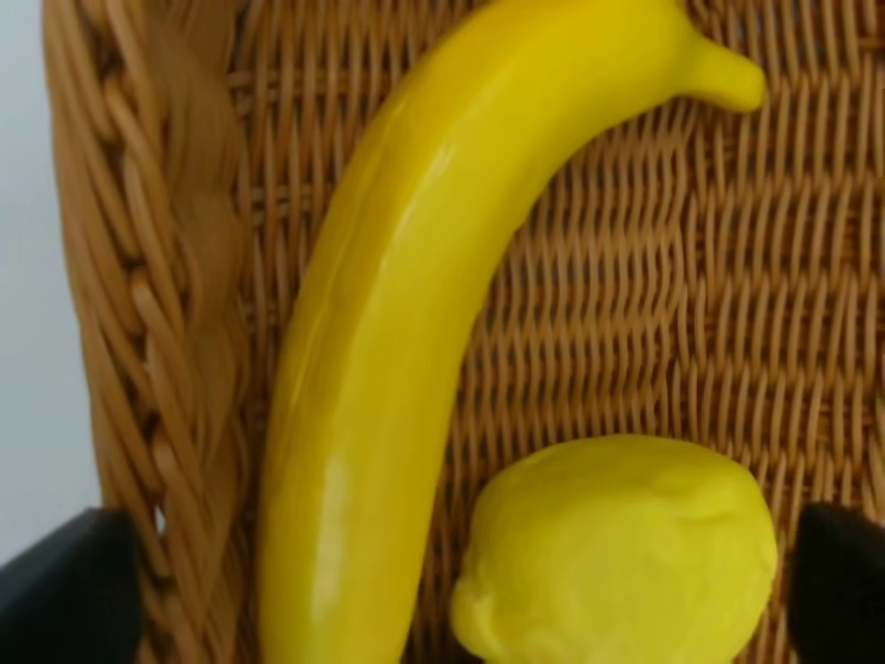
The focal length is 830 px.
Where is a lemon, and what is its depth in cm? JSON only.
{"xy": [616, 554], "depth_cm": 17.5}
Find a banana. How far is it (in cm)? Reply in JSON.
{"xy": [414, 318], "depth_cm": 15.9}
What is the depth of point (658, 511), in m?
0.180
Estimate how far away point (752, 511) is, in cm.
19.1
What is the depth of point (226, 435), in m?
0.162
